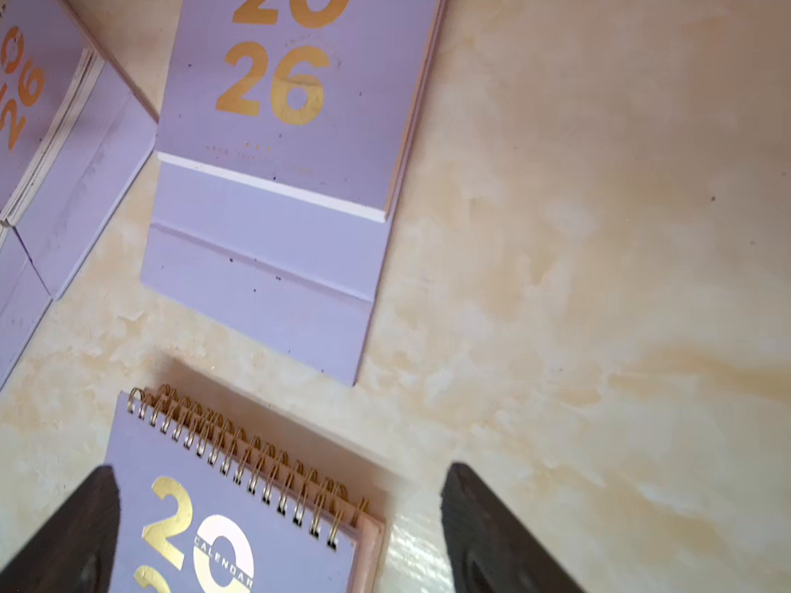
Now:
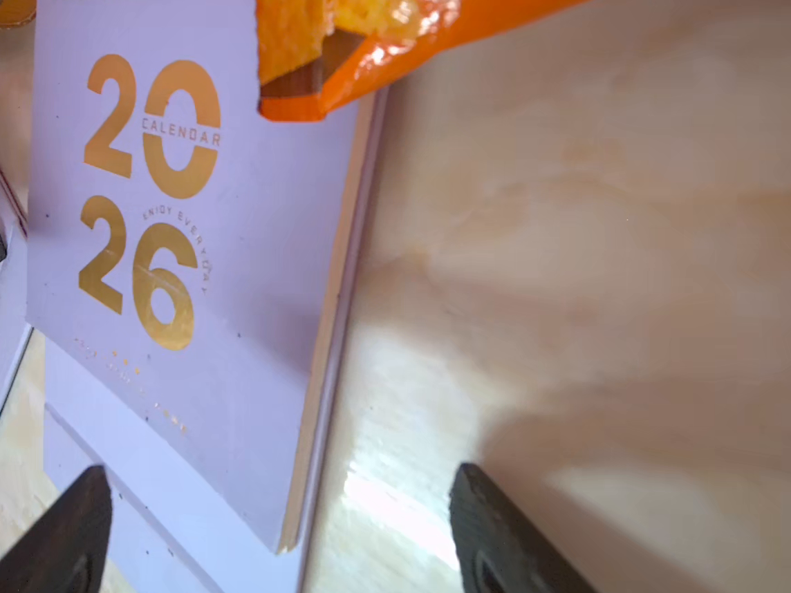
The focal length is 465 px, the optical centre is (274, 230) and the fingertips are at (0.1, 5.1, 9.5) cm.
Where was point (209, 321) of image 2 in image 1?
[336, 94]
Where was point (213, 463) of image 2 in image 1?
[331, 183]
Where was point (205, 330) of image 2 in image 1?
[332, 101]
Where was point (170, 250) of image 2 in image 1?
[307, 61]
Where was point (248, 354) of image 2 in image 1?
[367, 102]
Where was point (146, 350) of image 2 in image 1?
[278, 131]
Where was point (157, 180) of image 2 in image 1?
[300, 21]
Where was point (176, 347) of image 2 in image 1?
[306, 121]
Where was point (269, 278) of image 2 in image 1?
[385, 55]
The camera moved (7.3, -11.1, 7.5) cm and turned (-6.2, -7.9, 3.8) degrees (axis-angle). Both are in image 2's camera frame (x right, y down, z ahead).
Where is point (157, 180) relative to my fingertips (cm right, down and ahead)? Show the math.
In image 1: (300, 21)
Lens distortion: small, but non-square pixels can throw off triangulation
Depth by eye ≈ 14.3 cm
Right of the camera = (x - centre x) · depth / focal length = (157 - 274) · 14.3 / 465 = -3.6 cm
Down from the camera = (y - centre y) · depth / focal length = (180 - 230) · 14.3 / 465 = -1.5 cm
Offset = (right, down, depth) - fingertips = (-3.6, -1.5, 14.3) - (0.1, 5.1, 9.5) = (-3.7, -6.6, 4.8) cm
Between the fingers? no
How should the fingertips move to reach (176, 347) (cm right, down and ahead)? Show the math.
In image 1: (306, 121)
Lens distortion: small
With the camera's turn undone = (306, 121) rotated by (6.2, 7.9, -3.8) degrees = (364, 59)
Shift in y = 59 - 347 = -288 px
Pixels from centre = 59 - 230 = -171 px
Depth = (focal length · move down - pixels from centre · move ahead) / shift = (465 · (-11.1) - (-171) · 7.5) / (-288) = (-5161.5 - (-1282.5)) / (-288) = -3879 / (-288) = 13.5 cm
Right of the camera ≈ -2.8 cm
Down from the camera ≈ 3.2 cm
Offset = (right, down, depth) - fingertips = (-2.8, 3.2, 13.5) - (0.1, 5.1, 9.5) = (-2.9, -1.9, 4.0) cm
Between the fingers? no
